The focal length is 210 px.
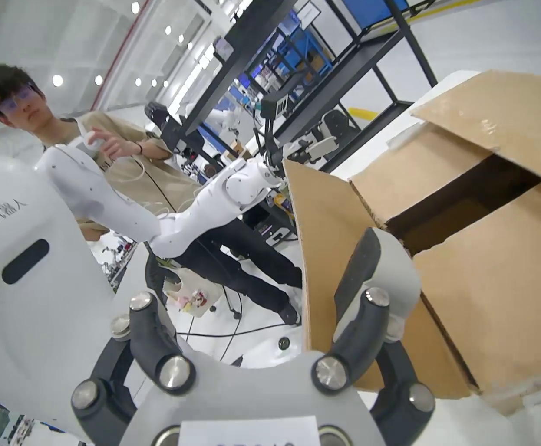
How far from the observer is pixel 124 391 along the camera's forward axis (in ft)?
0.219

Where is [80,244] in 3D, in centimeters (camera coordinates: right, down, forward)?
(-29.5, 3.4, 30.7)

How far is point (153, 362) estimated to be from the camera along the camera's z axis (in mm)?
60

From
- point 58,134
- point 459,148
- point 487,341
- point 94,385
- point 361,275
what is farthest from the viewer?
point 58,134

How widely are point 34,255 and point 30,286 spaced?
0.038m

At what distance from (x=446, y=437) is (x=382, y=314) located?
29.7 centimetres

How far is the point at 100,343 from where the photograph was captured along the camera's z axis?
30.7 centimetres

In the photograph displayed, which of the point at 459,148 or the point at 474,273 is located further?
the point at 459,148

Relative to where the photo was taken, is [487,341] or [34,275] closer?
[487,341]

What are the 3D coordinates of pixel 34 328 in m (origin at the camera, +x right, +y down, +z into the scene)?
(-0.290, 0.130, 0.228)

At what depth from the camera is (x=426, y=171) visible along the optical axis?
251mm

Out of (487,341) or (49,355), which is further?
(49,355)

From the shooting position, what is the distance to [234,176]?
19.21 inches

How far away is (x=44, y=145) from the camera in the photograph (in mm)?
692

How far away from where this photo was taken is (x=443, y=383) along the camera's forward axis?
0.126 meters

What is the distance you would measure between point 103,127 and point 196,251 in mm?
607

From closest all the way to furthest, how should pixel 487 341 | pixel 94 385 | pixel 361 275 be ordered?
pixel 94 385
pixel 361 275
pixel 487 341

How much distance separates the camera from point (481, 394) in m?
0.124

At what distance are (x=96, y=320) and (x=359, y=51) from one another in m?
1.126

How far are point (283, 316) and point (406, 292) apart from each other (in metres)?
1.167

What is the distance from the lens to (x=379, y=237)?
0.088 meters

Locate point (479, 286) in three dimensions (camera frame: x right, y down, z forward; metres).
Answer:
(0.158, 0.049, 0.155)

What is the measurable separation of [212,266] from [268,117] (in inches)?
28.91
